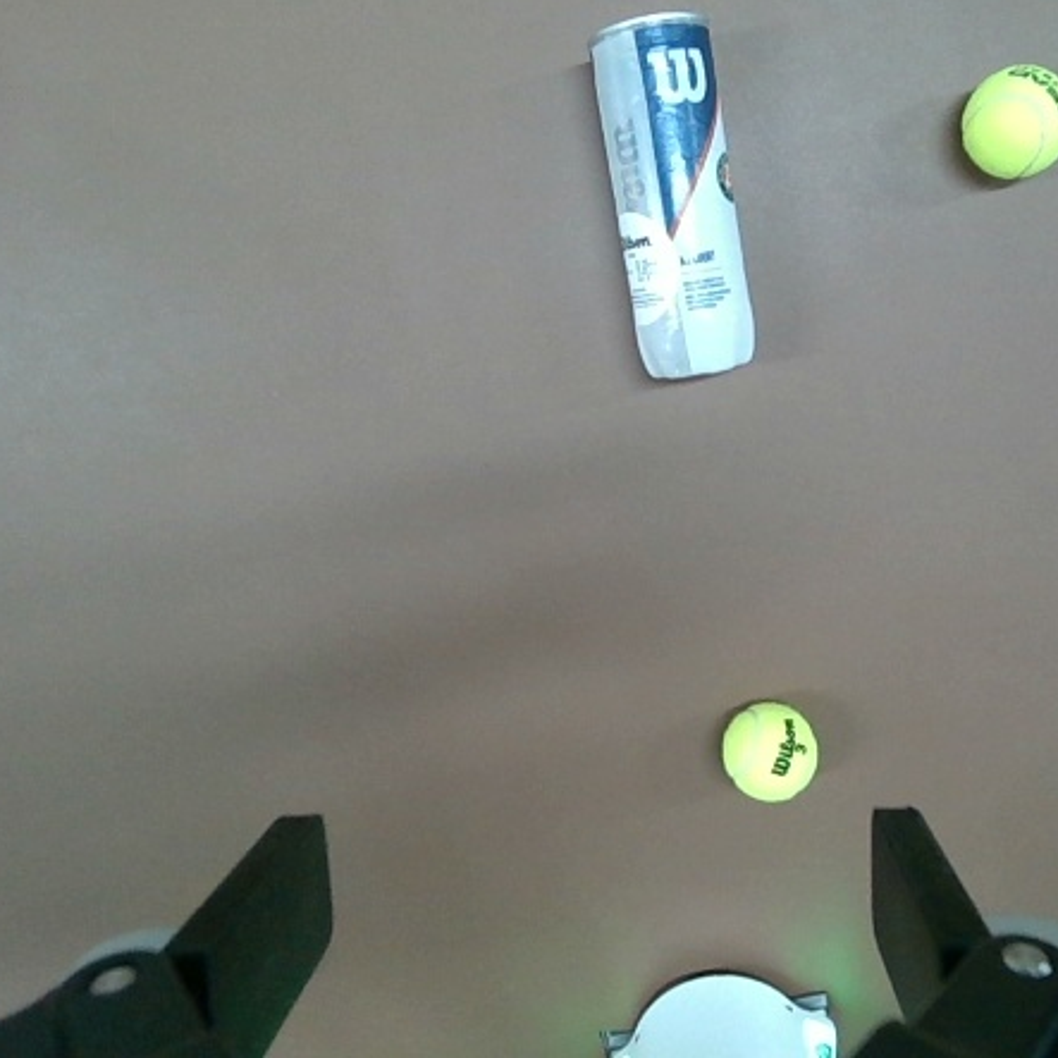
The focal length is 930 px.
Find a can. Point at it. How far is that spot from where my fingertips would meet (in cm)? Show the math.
Where the fingertips would meet: at (600, 825), depth ≈ 16.4 cm
Can: at (653, 65), depth ≈ 53.4 cm
Forward = object depth − fingertip depth = 53.4 − 16.4 = 37.0 cm
Right of the fingertips ≈ 0.6 cm
Down from the fingertips ≈ -30.5 cm
Distance = √(forward² + right² + down²) = √(37.0² + 0.6² + (-30.5)²) = 48.0 cm
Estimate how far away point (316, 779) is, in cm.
70.8
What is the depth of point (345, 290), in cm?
63.0
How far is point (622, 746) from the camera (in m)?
0.70
